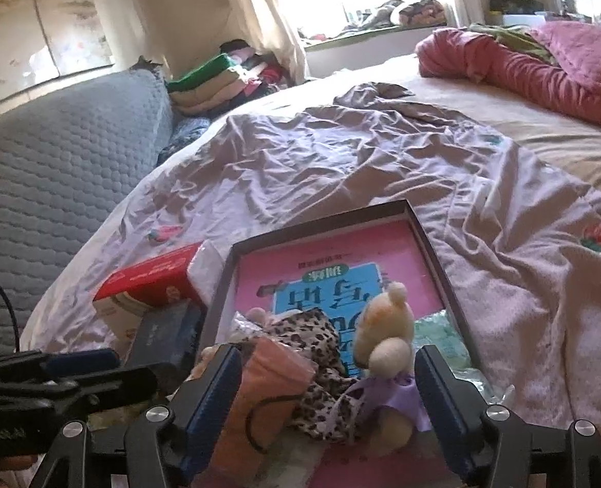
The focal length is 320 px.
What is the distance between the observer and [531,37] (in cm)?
68.4

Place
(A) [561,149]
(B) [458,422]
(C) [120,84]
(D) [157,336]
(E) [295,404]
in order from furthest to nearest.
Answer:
(C) [120,84], (A) [561,149], (D) [157,336], (E) [295,404], (B) [458,422]

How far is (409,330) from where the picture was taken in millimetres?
165

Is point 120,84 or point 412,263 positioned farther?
point 120,84

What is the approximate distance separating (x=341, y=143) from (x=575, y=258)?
1.721 feet

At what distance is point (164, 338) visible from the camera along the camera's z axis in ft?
0.871

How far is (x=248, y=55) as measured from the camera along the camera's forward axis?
2.169m

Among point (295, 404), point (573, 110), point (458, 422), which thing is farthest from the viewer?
point (573, 110)

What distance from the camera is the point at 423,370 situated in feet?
0.331

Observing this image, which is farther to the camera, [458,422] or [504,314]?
[504,314]

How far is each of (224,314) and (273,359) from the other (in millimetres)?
157

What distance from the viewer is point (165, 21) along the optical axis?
6.977 feet

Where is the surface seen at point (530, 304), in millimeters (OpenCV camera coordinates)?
(180, 45, 199)

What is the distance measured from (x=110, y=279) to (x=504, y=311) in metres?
0.445

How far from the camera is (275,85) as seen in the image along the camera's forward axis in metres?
1.989

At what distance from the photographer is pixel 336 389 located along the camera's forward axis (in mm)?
196

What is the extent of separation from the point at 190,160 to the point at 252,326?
70.2 centimetres

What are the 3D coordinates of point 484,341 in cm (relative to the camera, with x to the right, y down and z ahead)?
(12.9, 6.8, 19.0)

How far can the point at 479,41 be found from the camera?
724 millimetres

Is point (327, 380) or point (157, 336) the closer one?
point (327, 380)

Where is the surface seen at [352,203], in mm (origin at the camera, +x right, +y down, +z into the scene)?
(71, -57, 434)

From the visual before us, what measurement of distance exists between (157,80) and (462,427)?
2.118 meters

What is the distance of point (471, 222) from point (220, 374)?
30.7cm
